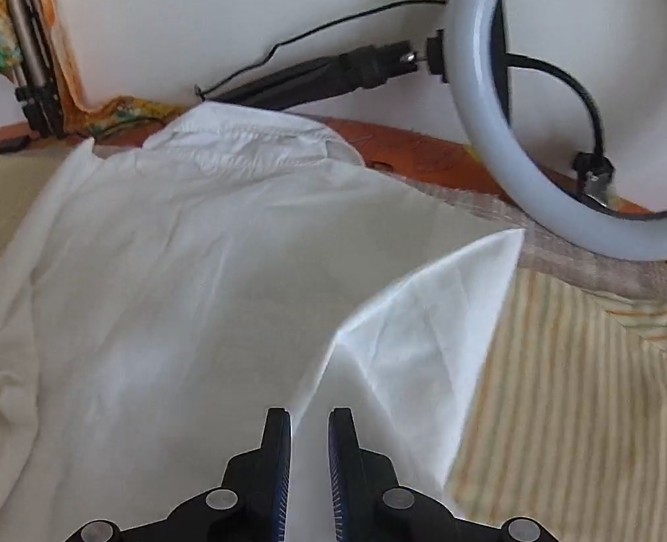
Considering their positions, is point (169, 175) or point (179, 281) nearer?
point (179, 281)

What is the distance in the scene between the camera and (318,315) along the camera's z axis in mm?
212

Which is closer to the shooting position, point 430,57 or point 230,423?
point 230,423

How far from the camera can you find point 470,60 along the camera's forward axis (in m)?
0.222

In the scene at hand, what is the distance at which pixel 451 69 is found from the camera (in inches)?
9.17

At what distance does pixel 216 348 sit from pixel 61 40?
37.6 cm

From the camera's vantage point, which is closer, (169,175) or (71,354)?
(71,354)

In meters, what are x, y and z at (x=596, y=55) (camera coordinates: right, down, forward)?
(0.191, -0.161, 0.220)

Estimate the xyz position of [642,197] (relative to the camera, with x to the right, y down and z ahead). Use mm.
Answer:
(269, -72, 276)

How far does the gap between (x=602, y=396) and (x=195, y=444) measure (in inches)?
8.37

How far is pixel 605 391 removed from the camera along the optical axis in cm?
18.1

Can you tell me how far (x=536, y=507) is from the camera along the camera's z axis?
149 mm

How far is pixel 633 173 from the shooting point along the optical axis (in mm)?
268

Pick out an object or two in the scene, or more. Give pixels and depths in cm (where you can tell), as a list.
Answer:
- bed (648, 279): 23.1 cm
- white ring light (615, 74)
- white woven button-up shirt (158, 299): 21.2 cm

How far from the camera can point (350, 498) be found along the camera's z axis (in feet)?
0.252

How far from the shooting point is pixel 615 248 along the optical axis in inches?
9.26

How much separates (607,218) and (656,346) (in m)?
0.092

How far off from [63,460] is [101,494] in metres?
0.031
